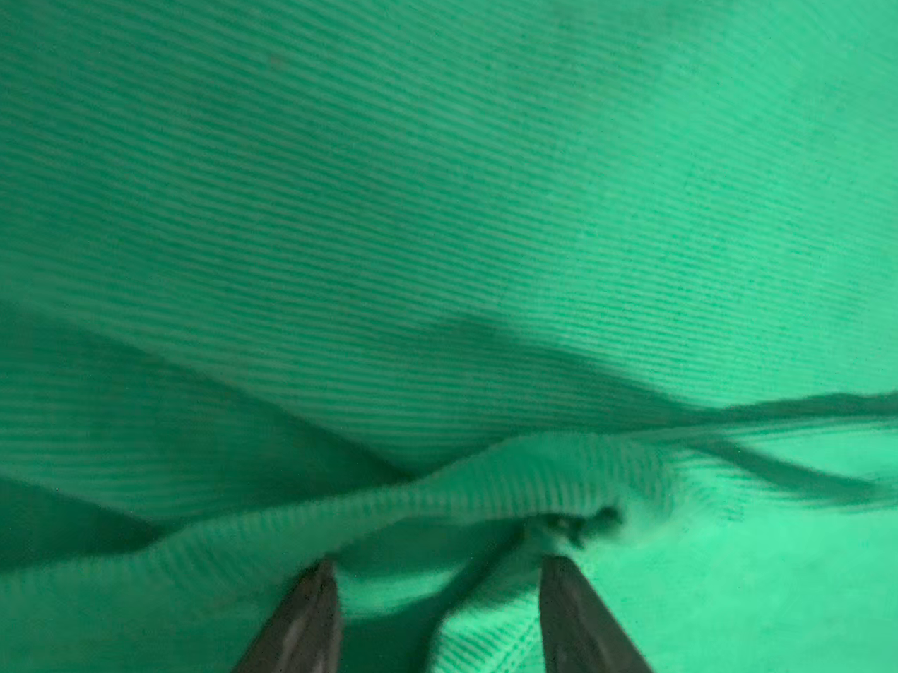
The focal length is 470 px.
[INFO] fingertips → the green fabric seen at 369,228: 6.7 centimeters
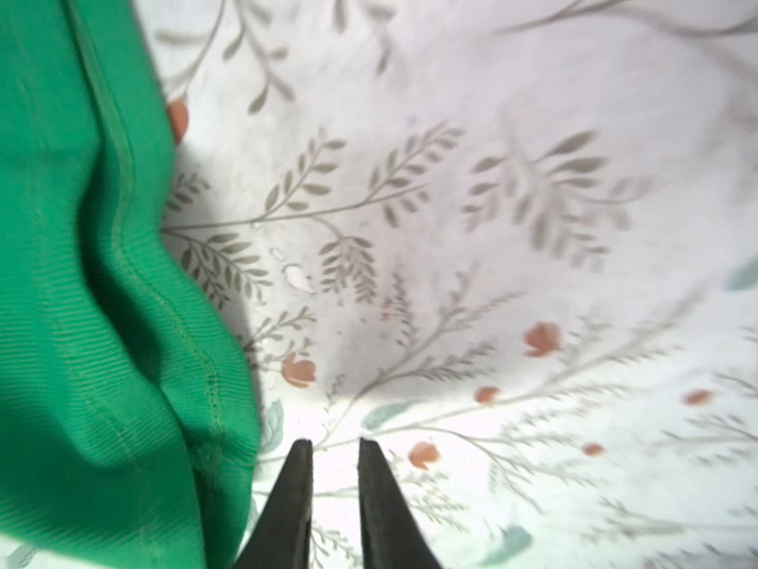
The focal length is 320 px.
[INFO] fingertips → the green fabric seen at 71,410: 8.5 centimeters
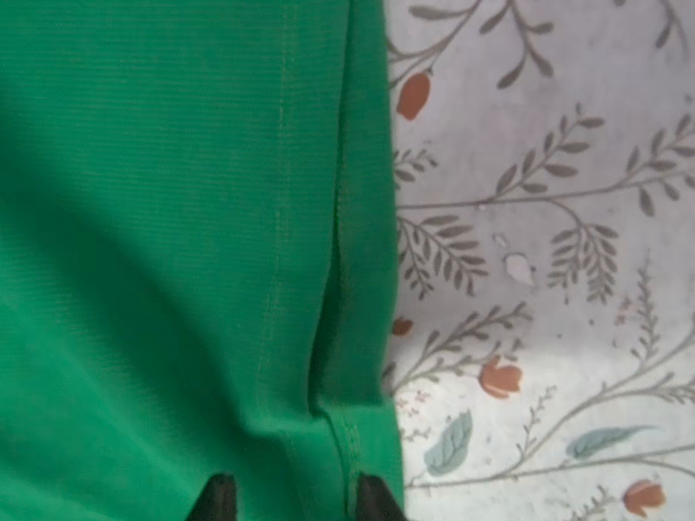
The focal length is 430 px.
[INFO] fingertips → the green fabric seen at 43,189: 10.0 centimeters
